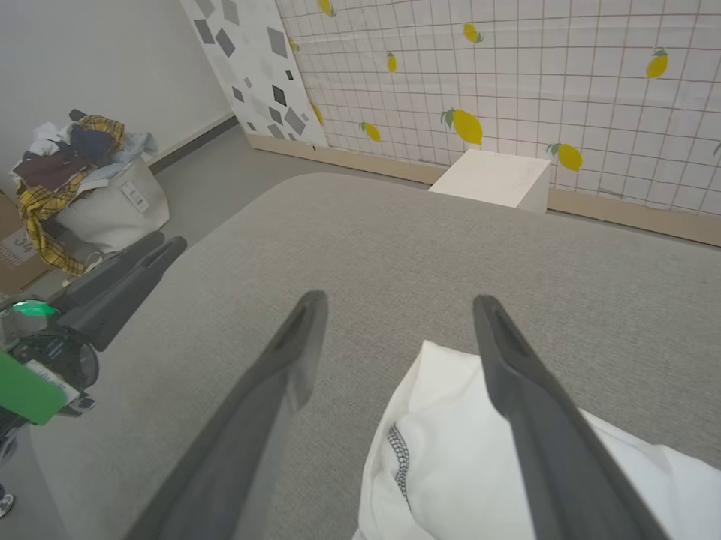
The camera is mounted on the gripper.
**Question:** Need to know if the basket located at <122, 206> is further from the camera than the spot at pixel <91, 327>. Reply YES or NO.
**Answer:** YES.

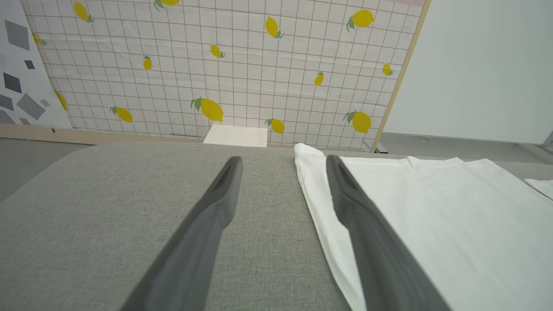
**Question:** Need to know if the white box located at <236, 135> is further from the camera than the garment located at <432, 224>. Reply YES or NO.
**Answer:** YES.

